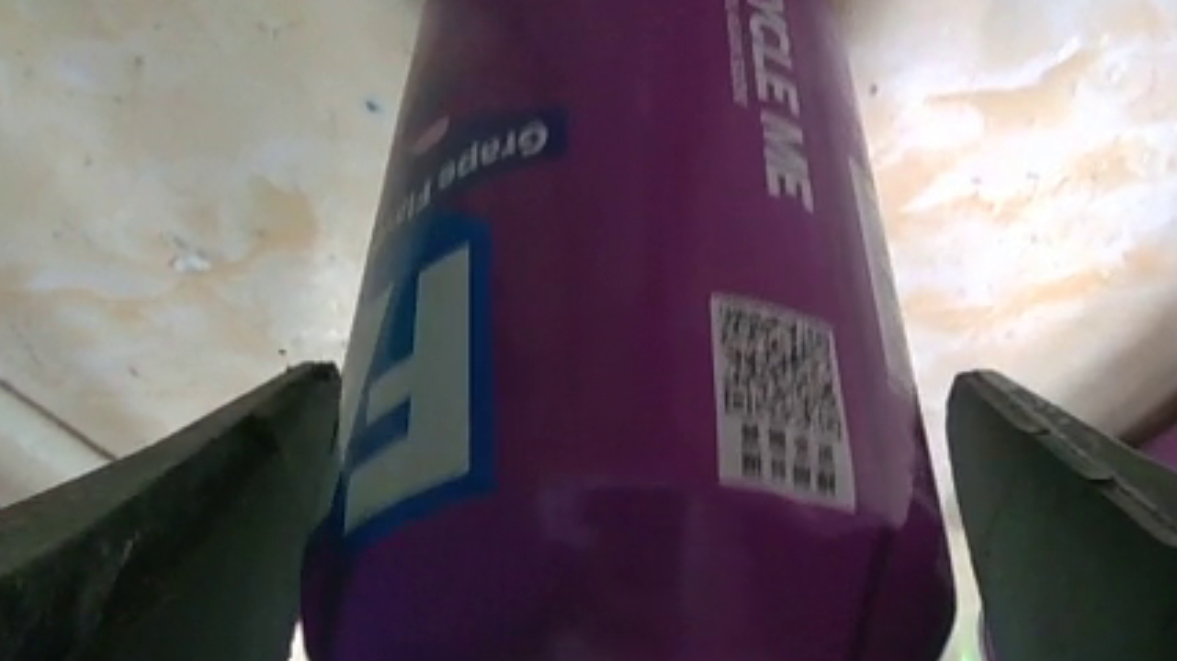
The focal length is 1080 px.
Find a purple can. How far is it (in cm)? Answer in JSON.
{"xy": [621, 466], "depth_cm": 9.2}
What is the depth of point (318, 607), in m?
0.102
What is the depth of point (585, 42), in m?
0.127
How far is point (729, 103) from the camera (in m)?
0.123
